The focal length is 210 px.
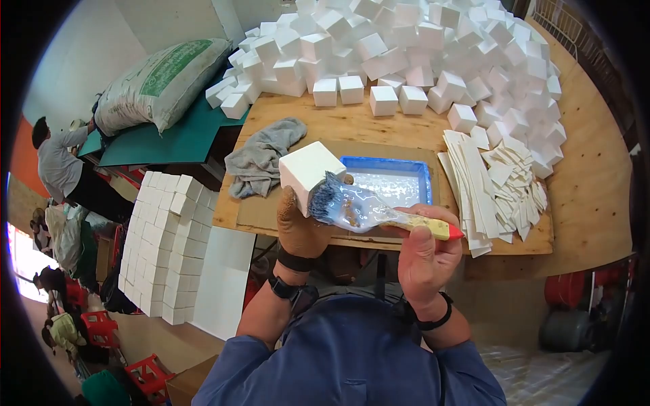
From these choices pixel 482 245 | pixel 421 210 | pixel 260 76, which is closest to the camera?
pixel 421 210

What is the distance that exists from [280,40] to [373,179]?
533 millimetres

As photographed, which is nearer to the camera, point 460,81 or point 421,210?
point 421,210

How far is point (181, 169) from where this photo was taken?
0.87 meters

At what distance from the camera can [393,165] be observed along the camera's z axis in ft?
1.47

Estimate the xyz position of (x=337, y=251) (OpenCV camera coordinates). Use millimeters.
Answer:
(56, 277, 1202)

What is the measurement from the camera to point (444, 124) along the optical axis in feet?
1.79

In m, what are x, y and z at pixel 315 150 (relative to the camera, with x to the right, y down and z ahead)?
(-0.018, -0.073, 0.282)

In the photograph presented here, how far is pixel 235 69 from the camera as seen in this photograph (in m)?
0.63

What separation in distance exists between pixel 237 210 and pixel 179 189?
1.055 feet

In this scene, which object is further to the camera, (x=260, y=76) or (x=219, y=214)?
(x=260, y=76)

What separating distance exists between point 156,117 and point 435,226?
2.720 feet

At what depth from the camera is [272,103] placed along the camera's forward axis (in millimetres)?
622

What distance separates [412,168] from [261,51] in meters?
0.55

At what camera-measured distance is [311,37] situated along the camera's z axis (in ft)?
1.45

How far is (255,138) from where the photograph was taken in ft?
1.64

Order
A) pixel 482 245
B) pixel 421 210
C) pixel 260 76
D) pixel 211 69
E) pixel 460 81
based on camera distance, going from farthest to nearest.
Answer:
pixel 211 69 > pixel 260 76 > pixel 460 81 > pixel 482 245 > pixel 421 210

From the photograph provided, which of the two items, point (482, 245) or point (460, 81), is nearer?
point (482, 245)

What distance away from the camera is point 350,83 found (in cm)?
54.4

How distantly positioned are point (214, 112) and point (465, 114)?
0.85 metres

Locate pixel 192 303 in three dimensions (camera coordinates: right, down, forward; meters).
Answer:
(-0.553, 0.405, 0.649)

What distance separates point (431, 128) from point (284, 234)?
1.688ft

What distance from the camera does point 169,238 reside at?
597 mm
